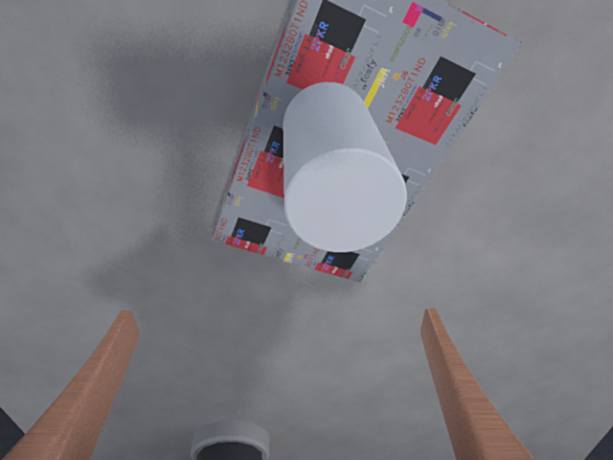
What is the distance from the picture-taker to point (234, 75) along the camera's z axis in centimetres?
22.2

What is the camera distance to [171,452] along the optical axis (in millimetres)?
479

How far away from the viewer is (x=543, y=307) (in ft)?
1.165

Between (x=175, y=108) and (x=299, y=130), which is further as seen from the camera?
(x=175, y=108)

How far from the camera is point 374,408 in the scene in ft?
1.456

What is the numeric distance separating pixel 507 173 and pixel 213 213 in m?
0.206

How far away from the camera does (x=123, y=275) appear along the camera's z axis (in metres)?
0.306

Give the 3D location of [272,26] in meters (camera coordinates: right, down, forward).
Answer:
(-0.018, -0.108, 0.208)

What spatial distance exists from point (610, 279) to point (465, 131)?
8.33 inches

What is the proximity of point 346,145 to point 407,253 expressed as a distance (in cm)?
19.7

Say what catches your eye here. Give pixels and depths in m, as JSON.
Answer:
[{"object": "cylinder", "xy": [338, 172], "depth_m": 0.130}, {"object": "box", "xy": [401, 86], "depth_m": 0.189}]

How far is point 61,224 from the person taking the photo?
275 mm

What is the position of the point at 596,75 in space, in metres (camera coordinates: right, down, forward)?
(0.172, -0.092, 0.233)

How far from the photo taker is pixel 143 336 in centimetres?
35.0

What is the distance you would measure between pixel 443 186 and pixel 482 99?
0.282 feet

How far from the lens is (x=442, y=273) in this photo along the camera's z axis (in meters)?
0.323

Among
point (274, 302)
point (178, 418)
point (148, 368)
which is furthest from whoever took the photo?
point (178, 418)

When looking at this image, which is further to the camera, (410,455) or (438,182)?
(410,455)
